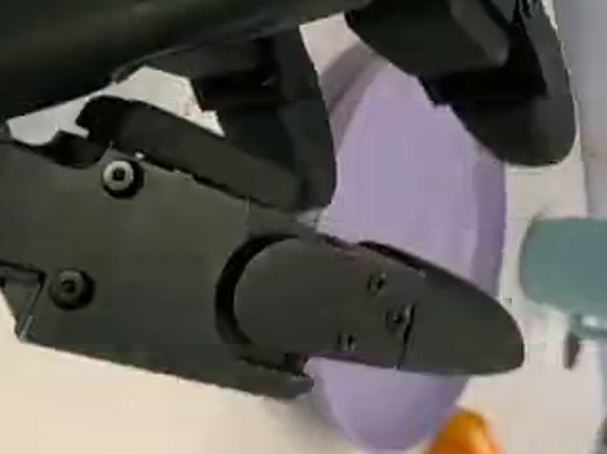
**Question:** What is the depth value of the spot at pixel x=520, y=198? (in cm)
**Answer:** about 52.6 centimetres

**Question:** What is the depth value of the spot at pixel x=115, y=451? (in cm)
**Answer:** about 25.4 centimetres

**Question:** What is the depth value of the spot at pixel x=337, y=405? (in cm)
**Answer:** about 33.7 centimetres

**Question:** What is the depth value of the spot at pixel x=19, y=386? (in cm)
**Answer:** about 22.4 centimetres

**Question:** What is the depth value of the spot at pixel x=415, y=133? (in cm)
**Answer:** about 37.8 centimetres

